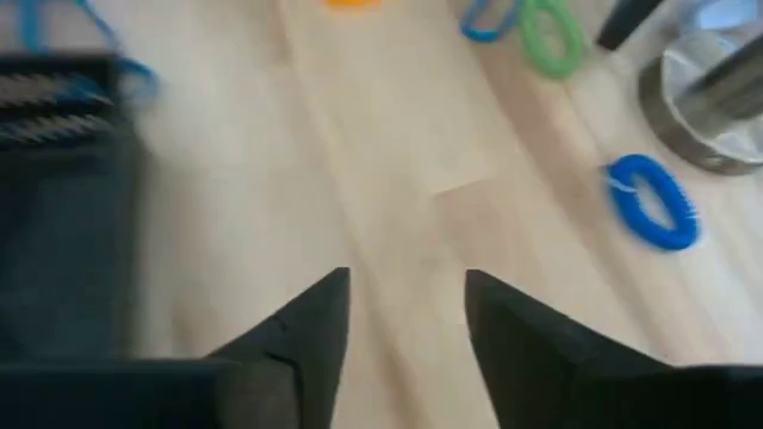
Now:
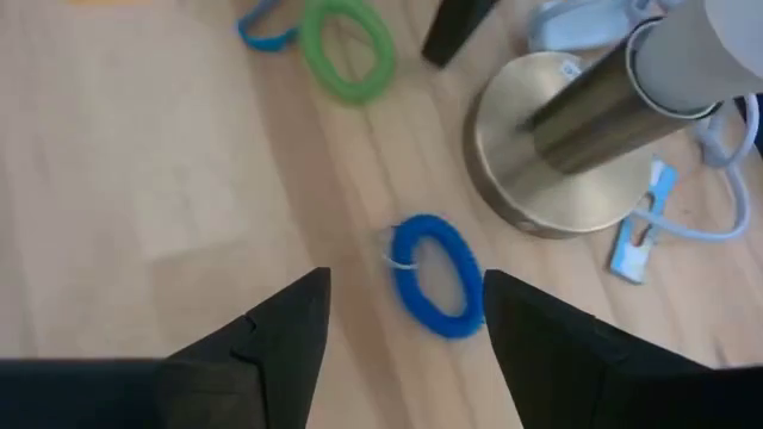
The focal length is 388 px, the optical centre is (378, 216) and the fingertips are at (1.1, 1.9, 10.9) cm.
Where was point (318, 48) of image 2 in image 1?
[534, 35]
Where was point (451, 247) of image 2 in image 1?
[658, 179]
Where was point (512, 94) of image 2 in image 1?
[683, 64]
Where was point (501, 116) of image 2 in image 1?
[678, 79]
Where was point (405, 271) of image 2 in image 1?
[628, 196]
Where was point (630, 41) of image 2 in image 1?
out of view
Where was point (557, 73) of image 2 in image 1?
[715, 46]
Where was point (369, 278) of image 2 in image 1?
[595, 204]
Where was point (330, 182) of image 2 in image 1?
[550, 135]
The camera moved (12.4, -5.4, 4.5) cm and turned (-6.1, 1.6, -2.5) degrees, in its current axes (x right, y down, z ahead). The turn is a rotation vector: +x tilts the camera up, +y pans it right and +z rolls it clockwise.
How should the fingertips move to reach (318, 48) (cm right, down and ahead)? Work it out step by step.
In image 1: (534, 35)
Lens distortion: small
Corrected for the turn = (534, 35) rotated by (6.1, -1.6, 2.5) degrees = (539, -8)
Disparity in x = 539 - 318 = 221 px
Pixels from centre = 539 - 378 = 161 px
Depth = (focal length * move right - pixels from centre * move ahead) / disparity = (388 * 12.4 - 161 * 4.5) / 221 = (4811.2 - 724.5) / 221 = 4086.7 / 221 = 18.5 cm
Right of the camera = (x - centre x) * depth / focal length = (318 - 378) * 18.5 / 388 = -2.9 cm
Down from the camera = (y - centre y) * depth / focal length = (48 - 216) * 18.5 / 388 = -8.0 cm
From the fingertips = (right, down, depth) - fingertips = (-2.9, -8.0, 18.5) - (1.1, 1.9, 10.9) = (-4.0, -9.9, 7.6) cm
Between the fingers? no
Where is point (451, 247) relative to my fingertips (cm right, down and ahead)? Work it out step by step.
In image 1: (658, 179)
Lens distortion: small
Corrected for the turn = (658, 179) rotated by (6.1, -1.6, 2.5) degrees = (648, 150)
Disparity in x = 648 - 451 = 197 px
Pixels from centre = 648 - 378 = 270 px
Depth = (focal length * move right - pixels from centre * move ahead) / disparity = (388 * 12.4 - 270 * 4.5) / 197 = (4811.2 - 1215) / 197 = 3596.2 / 197 = 18.3 cm
Right of the camera = (x - centre x) * depth / focal length = (451 - 378) * 18.3 / 388 = 3.4 cm
Down from the camera = (y - centre y) * depth / focal length = (247 - 216) * 18.3 / 388 = 1.5 cm
From the fingertips = (right, down, depth) - fingertips = (3.4, 1.5, 18.3) - (1.1, 1.9, 10.9) = (2.3, -0.4, 7.4) cm
Between the fingers? no
